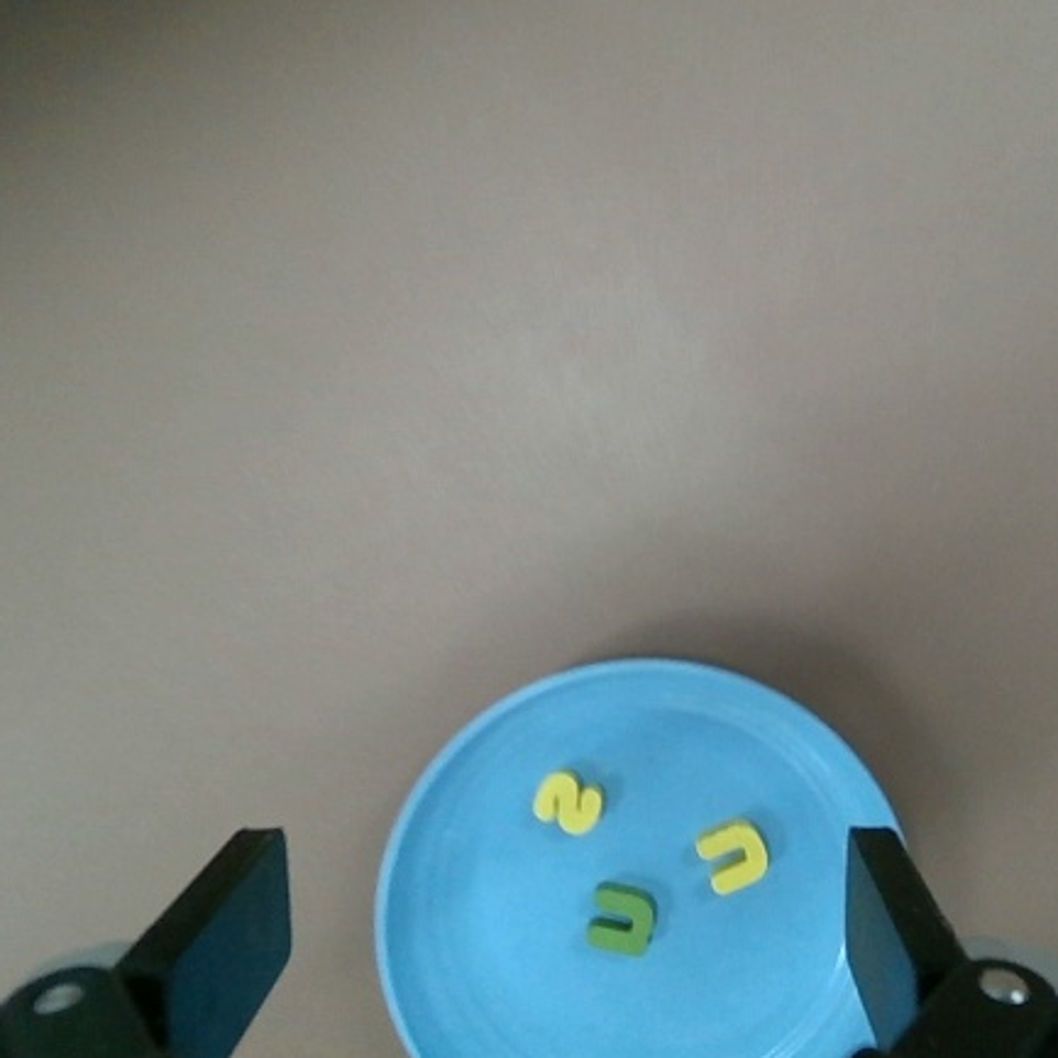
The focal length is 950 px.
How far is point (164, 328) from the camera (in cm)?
36.8
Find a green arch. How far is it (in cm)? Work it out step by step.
Position in the image: (624, 917)
Edges: (616, 954), (629, 889)
Apparent span = √((629 − 616)² + (954 − 889)²) = 66 px
Actual span ≈ 2.5 cm
Distance from the camera = focal length × actual span ÷ apparent span = 950 × 2.5 ÷ 66 = 36.0 cm
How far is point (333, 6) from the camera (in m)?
0.366
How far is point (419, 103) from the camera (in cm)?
36.5
